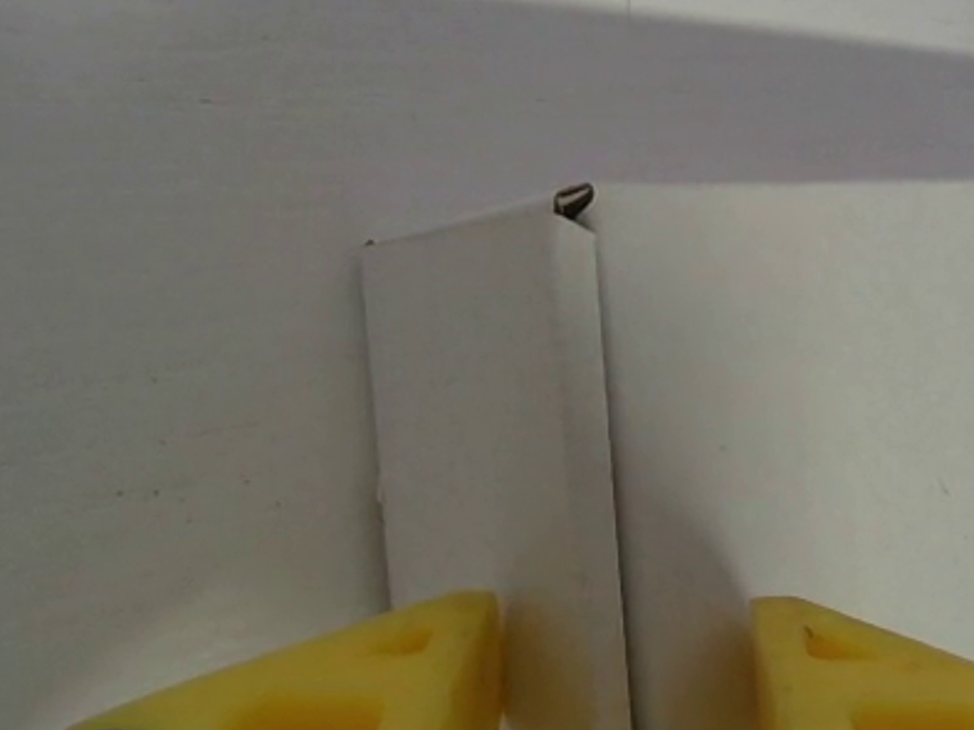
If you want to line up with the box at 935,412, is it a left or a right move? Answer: Right.
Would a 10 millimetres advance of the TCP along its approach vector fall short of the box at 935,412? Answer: Yes
